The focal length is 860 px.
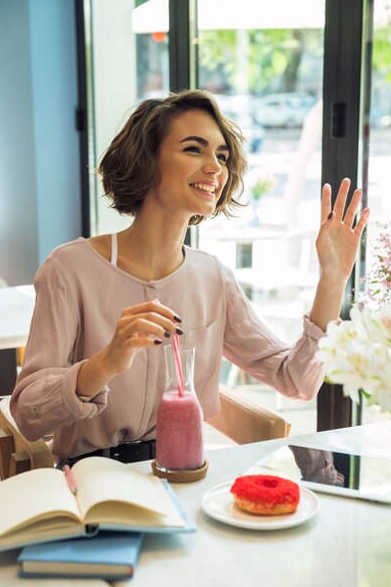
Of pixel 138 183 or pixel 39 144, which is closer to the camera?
pixel 138 183

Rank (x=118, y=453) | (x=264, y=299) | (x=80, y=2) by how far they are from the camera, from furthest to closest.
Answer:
(x=80, y=2) → (x=264, y=299) → (x=118, y=453)

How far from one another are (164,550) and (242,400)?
0.76m

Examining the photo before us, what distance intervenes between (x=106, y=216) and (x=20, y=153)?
1.84ft

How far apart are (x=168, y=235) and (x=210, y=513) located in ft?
2.56

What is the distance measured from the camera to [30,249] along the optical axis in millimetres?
4406

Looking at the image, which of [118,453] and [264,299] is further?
[264,299]

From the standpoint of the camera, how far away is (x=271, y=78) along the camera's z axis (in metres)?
3.26

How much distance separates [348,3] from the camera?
2389 mm

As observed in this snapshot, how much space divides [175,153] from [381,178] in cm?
77

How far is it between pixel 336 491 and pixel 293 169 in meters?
1.84

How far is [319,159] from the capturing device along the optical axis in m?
2.66

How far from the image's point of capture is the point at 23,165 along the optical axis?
4375 millimetres

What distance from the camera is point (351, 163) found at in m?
2.42

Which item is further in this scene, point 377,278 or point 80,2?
point 80,2

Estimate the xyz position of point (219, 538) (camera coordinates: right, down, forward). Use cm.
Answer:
(3, 33, 117)

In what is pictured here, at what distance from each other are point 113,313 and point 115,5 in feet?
8.88

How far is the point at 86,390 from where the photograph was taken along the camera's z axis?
4.91ft

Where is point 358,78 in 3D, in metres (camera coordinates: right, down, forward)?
(0.45, -0.60, 2.38)

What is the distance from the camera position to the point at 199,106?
190cm

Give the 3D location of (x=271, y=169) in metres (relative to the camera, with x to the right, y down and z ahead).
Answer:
(0.28, -0.47, 3.24)

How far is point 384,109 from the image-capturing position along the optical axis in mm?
2342

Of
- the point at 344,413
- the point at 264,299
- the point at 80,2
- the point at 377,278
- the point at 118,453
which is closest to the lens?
the point at 377,278
